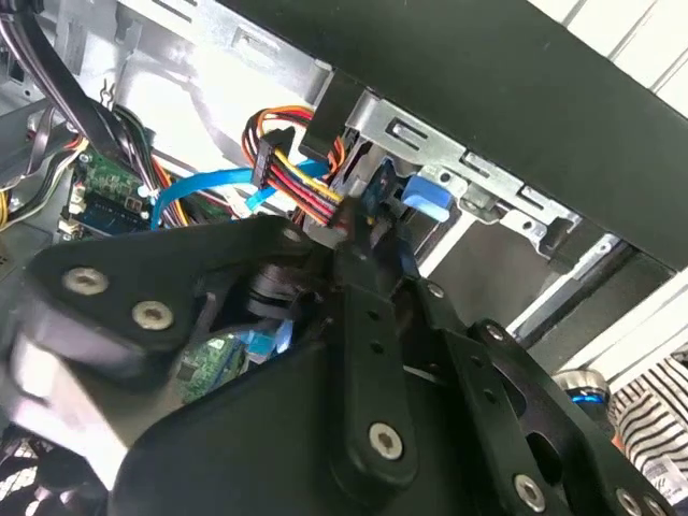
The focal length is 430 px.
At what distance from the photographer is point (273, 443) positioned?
0.063 meters

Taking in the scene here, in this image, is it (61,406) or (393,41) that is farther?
(393,41)

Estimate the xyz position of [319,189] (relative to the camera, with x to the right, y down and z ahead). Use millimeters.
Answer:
(-8, -23, 150)

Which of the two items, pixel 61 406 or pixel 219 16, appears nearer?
pixel 61 406

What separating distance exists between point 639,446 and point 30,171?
2.254ft

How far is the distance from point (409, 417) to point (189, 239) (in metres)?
0.057

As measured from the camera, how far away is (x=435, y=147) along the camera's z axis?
4.88 inches

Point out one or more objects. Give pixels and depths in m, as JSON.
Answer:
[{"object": "blue bracket", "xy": [429, 198], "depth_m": 0.140}]

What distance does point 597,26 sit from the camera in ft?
0.845

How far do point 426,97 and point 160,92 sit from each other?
23.0 cm

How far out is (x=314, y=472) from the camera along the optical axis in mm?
61

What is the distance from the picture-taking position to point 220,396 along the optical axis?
67mm

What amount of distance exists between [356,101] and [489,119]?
37 millimetres

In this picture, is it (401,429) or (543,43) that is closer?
(401,429)

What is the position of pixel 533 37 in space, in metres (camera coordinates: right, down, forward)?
(0.047, -0.054, 0.104)

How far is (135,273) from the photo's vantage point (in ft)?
0.248

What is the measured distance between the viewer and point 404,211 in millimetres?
158

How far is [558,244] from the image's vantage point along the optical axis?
0.145 m
